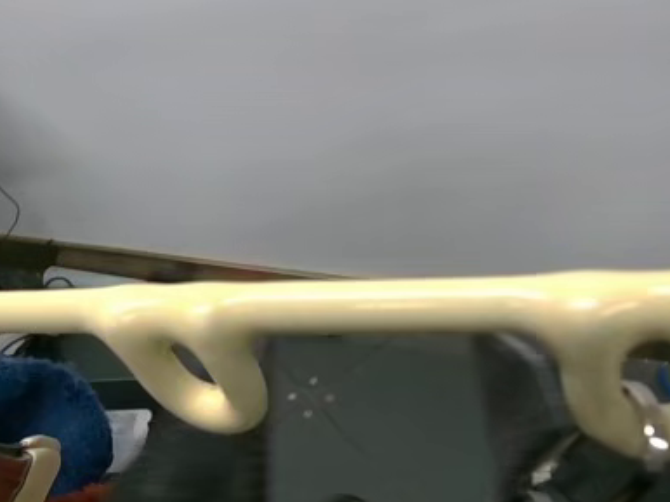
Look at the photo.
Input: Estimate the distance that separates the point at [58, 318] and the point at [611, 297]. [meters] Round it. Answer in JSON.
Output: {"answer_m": 0.06}
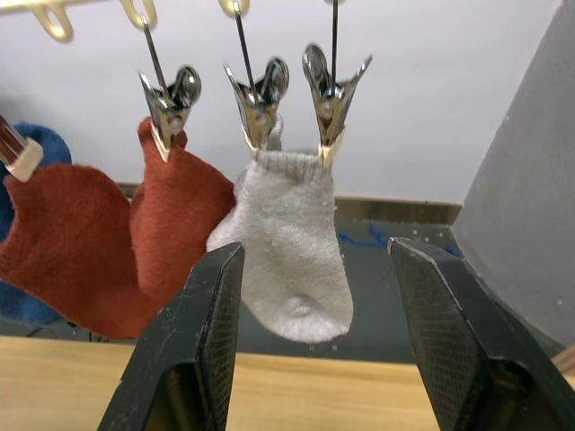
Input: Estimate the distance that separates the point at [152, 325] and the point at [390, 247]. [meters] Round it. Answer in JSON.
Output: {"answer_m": 0.07}
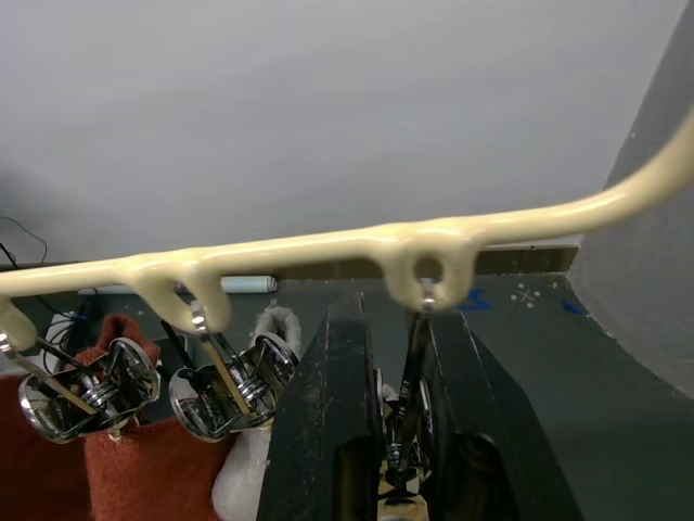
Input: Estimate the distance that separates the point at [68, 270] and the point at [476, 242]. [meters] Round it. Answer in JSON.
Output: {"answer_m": 0.07}
